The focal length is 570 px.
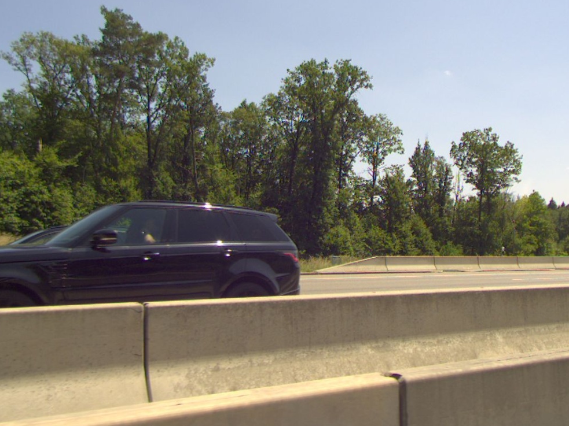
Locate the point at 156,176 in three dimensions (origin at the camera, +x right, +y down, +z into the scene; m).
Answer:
(-12.06, -3.31, 53.74)

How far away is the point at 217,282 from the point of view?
295 inches

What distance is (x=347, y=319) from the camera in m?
5.22

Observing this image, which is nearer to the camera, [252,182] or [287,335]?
[287,335]

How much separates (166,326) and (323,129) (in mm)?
56097

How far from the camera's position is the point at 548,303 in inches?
262

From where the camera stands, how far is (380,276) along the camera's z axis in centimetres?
896

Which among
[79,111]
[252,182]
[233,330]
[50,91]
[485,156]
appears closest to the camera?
[233,330]

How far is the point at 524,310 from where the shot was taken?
21.1ft

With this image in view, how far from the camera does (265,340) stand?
479 centimetres

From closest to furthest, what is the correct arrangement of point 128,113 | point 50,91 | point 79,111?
point 50,91
point 79,111
point 128,113

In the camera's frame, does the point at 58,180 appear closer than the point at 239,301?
No

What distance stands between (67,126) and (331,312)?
4984 cm

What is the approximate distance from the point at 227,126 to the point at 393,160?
66.1 feet

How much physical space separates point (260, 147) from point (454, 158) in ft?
85.3

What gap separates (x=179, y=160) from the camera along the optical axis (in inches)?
2585

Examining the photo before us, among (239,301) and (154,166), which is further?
(154,166)

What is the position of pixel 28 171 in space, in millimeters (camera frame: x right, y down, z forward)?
(-18918, -2895, 42330)

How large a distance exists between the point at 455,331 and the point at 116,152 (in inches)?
1739

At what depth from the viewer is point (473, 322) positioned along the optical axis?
604 cm

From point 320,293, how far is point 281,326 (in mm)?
491

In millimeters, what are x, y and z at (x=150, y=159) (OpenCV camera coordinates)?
(-12970, -5020, 55427)

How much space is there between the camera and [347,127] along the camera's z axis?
70.4 meters
